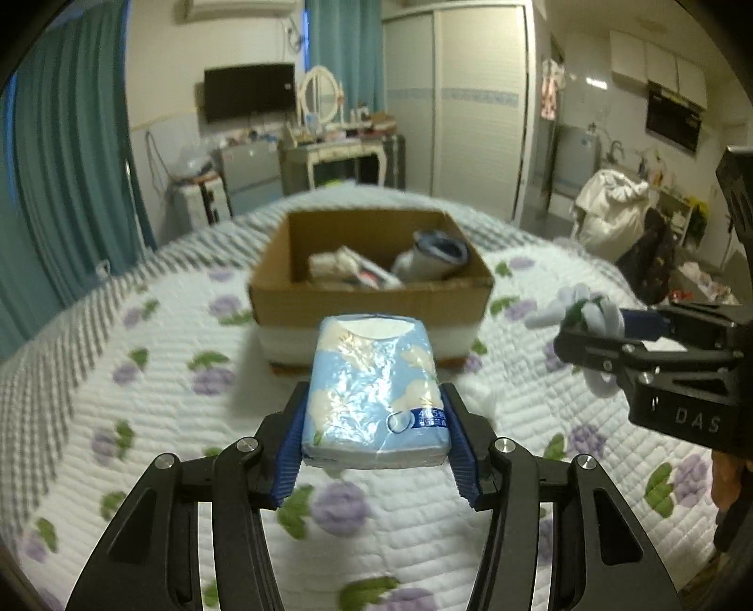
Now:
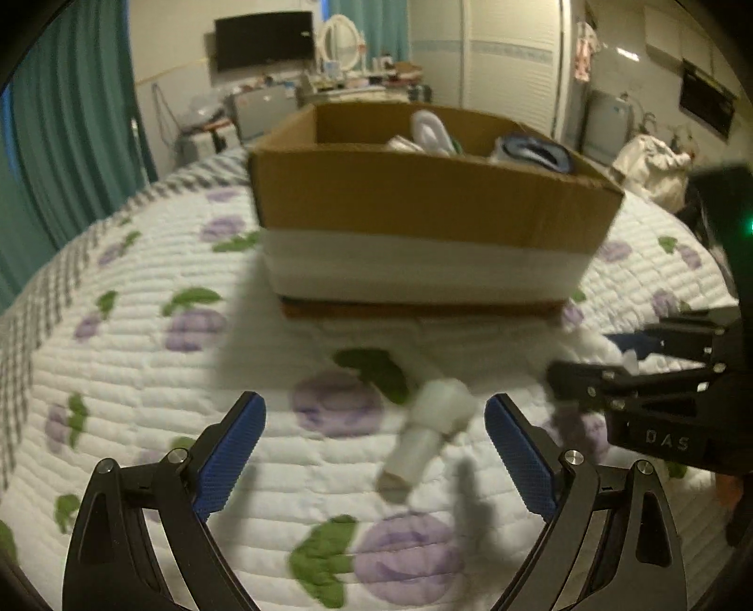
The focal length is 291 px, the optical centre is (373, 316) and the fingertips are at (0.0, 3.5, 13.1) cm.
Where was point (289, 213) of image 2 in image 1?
[274, 316]
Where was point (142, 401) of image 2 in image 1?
[179, 426]
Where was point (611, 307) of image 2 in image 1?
[506, 357]
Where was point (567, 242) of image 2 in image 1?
[445, 323]
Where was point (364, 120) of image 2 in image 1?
[325, 225]
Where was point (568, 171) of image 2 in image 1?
[465, 262]
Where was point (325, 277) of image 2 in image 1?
[295, 352]
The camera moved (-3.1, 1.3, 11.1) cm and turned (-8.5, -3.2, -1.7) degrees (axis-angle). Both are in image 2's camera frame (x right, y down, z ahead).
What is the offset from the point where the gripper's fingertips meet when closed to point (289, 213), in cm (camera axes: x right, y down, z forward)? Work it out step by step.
Same point in image 1: (274, 316)
Lens distortion: too large to triangulate
Depth ≈ 12.4 cm
Right of the camera ≈ -3.9 cm
Down from the camera ≈ -4.7 cm
Offset = (right, down, depth) - fingertips = (-3.9, -4.7, 12.4) - (0.0, 3.5, 13.1) = (-3.9, -8.2, -0.7) cm
Between the fingers? no
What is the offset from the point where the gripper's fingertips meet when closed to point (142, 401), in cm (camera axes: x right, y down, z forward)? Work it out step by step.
Same point in image 1: (179, 426)
Lens distortion: large, but it has little effect on this depth
Corrected for the turn = (179, 426) rotated by (8.5, 3.2, 1.7) degrees = (207, 371)
Disparity in x = 207 - 142 = 65 px
Pixels from centre = 207 - 373 = -166 px
Depth = (focal length × move right - pixels from centre × move ahead) / disparity = (291 × (-3.1) - (-166) × 11.1) / 65 = (-902.1 - (-1842.6)) / 65 = 940.5 / 65 = 14.5 cm
Right of the camera ≈ -15.7 cm
Down from the camera ≈ 5.7 cm
Offset = (right, down, depth) - fingertips = (-15.7, 5.7, 14.5) - (0.0, 3.5, 13.1) = (-15.7, 2.2, 1.4) cm
Between the fingers? no
